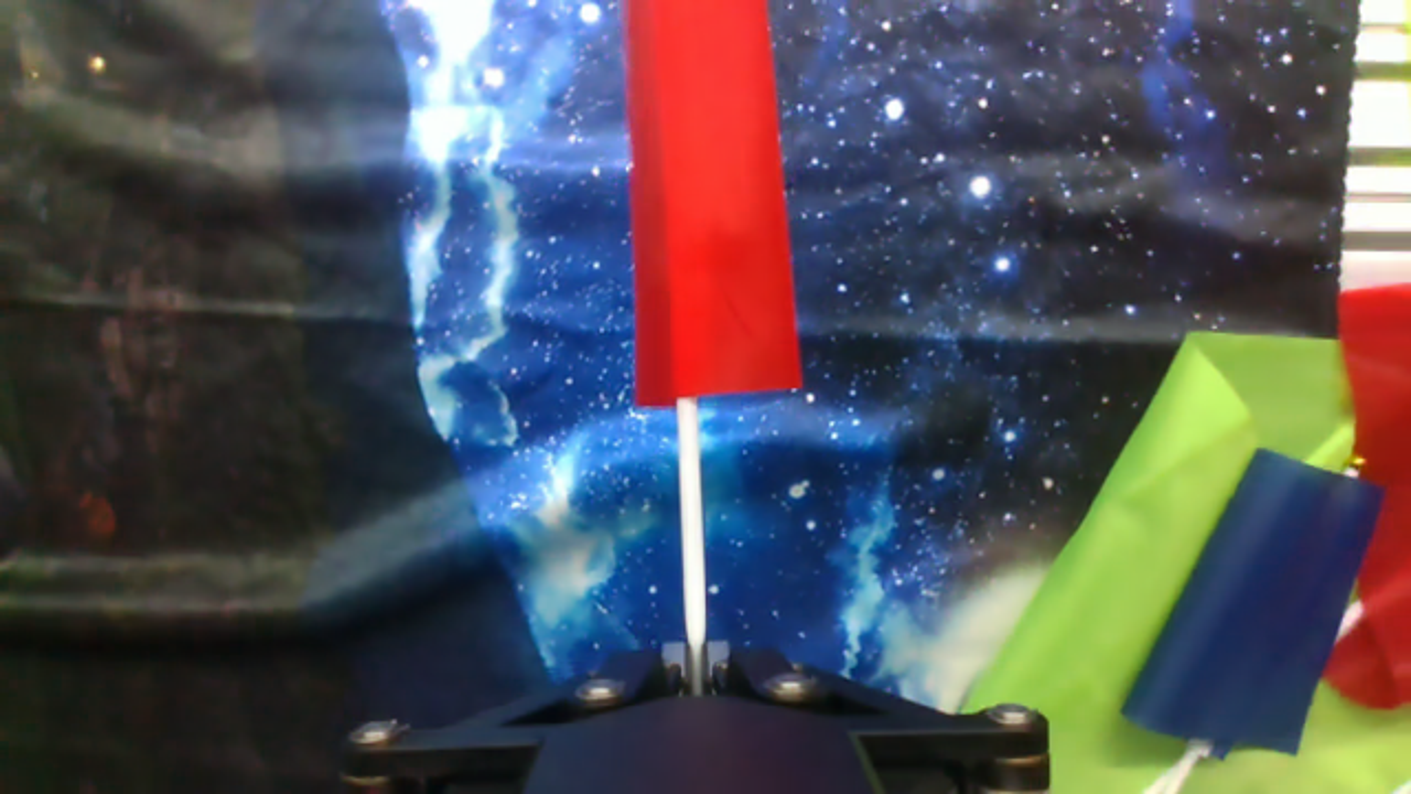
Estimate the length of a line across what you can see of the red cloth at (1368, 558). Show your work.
Physical size ~ 20.8 cm
Edges: (1368, 290), (1368, 704)
Apparent size = 704 - 290 = 414 px
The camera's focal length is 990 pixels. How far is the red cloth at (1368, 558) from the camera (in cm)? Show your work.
Depth = focal length * physical size / apparent size = 990 * 20.8 / 414 = 49.7 cm
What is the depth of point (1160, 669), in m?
0.465
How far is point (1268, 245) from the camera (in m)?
0.477
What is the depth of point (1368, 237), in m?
0.481
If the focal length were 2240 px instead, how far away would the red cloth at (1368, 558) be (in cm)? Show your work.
Depth = focal length * physical size / apparent size = 2240 * 20.8 / 414 = 112.5 cm
